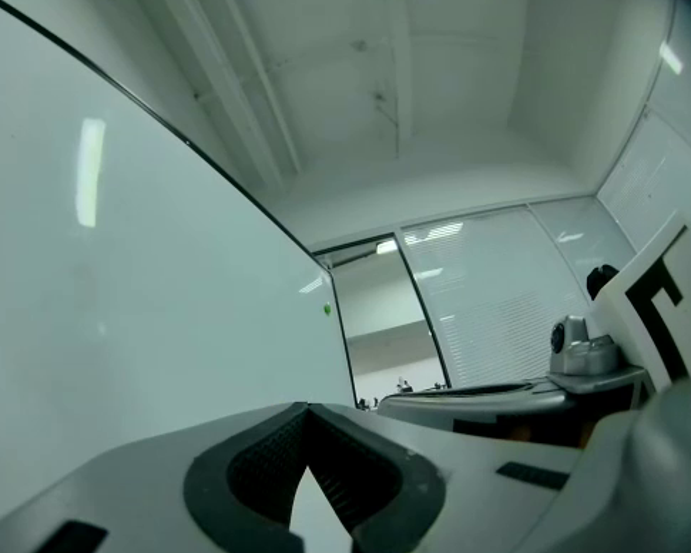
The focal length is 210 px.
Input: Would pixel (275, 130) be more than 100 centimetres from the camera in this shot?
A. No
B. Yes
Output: B.
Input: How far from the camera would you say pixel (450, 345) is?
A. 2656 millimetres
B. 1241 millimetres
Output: B.
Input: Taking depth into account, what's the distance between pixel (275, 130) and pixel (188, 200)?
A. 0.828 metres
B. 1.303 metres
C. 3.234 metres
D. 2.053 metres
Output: D.
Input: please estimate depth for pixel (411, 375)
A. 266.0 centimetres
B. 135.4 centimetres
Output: A.
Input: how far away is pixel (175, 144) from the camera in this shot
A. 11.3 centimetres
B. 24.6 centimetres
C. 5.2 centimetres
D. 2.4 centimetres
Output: B.
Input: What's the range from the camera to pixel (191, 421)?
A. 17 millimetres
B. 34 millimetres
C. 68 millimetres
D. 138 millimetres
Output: D.
